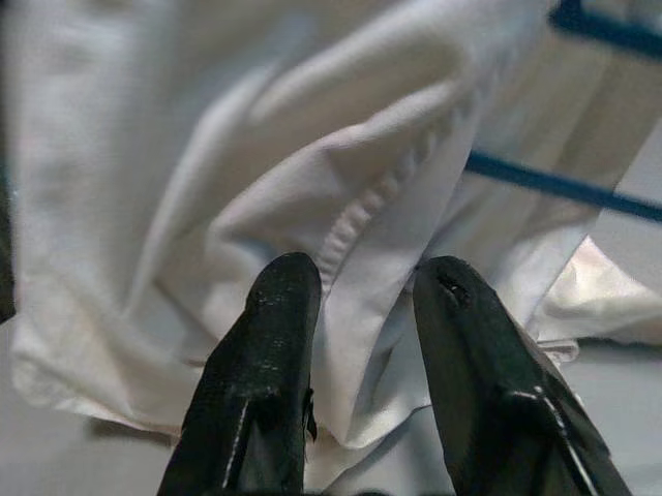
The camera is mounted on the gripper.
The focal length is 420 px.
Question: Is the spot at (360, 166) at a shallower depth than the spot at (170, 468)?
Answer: No.

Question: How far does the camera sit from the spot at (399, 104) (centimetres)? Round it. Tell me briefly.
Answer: Relative to the camera, the spot at (399, 104) sits at a depth of 8 cm.

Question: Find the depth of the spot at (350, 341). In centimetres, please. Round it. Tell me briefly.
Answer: The range from the camera to the spot at (350, 341) is 11 cm.

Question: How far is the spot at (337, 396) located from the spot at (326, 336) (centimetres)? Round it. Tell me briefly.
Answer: distance from the spot at (337, 396) to the spot at (326, 336) is roughly 2 cm

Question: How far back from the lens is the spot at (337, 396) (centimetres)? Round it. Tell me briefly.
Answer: Measured from the camera, the spot at (337, 396) is 11 cm away.

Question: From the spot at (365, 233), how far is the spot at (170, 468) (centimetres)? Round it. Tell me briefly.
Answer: The distance separating the spot at (365, 233) and the spot at (170, 468) is roughly 6 cm.

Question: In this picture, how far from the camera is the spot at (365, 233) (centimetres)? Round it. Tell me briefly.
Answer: The spot at (365, 233) appears at a camera distance of 10 cm.

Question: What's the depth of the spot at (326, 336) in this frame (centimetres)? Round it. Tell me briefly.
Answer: The z-distance from the camera to the spot at (326, 336) is 11 cm.

